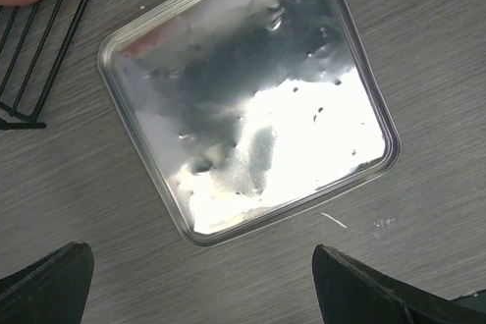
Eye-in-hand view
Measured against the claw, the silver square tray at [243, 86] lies right.
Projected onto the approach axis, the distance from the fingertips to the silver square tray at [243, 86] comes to 0.178 meters.
